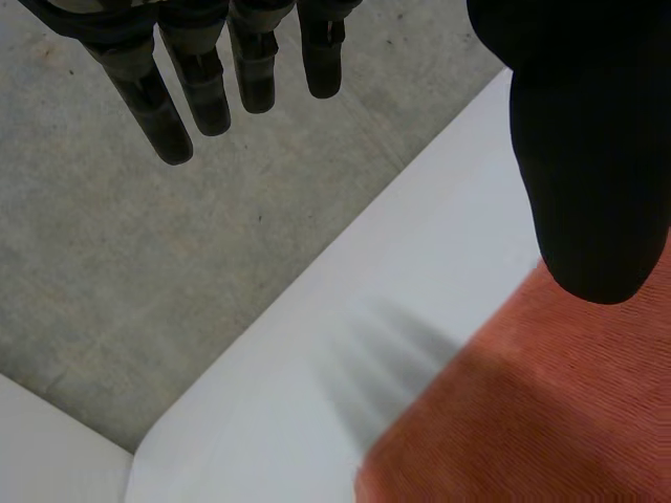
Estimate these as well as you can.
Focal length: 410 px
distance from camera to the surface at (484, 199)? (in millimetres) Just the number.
390
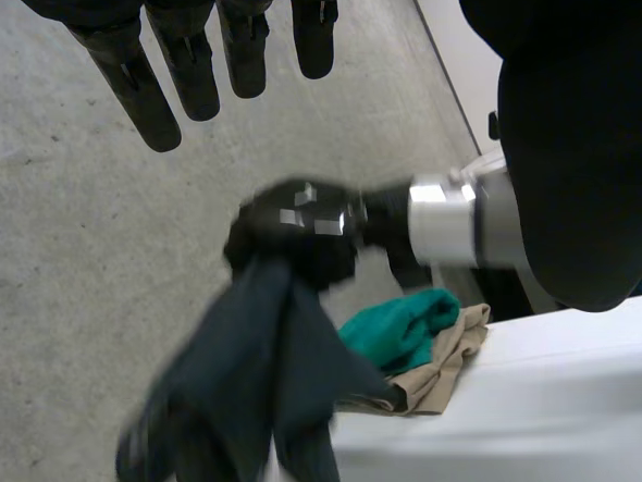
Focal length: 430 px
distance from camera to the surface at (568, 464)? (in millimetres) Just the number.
376
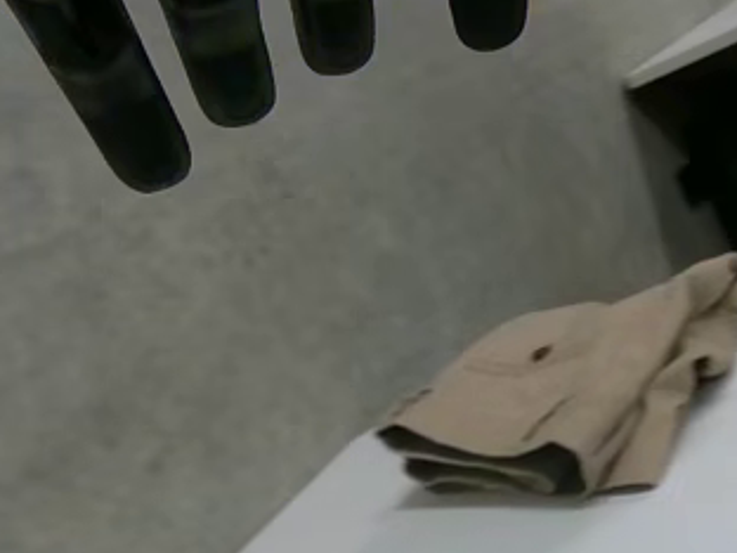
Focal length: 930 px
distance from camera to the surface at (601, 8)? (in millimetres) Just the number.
1725
